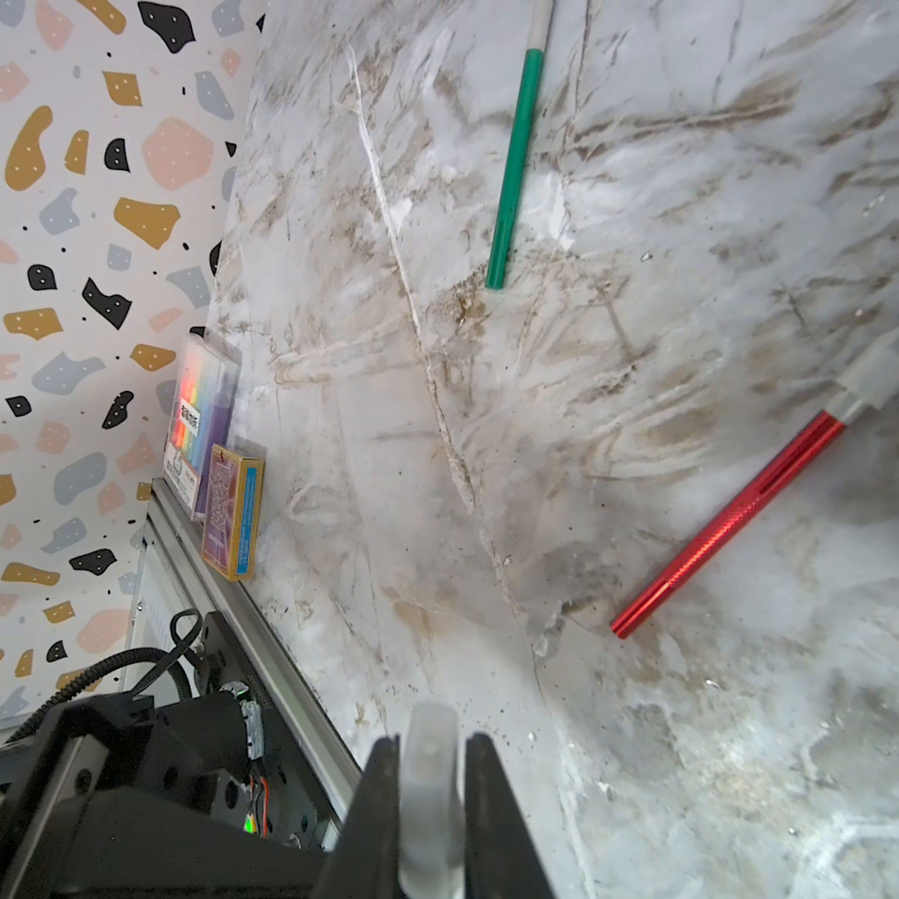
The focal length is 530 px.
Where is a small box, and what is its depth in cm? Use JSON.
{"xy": [234, 479], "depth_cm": 39.9}
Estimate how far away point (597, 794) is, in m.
0.197
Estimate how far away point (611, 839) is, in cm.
19.3
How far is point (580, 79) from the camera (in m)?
0.214
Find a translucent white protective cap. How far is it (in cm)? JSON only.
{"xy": [890, 362], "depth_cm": 13.5}
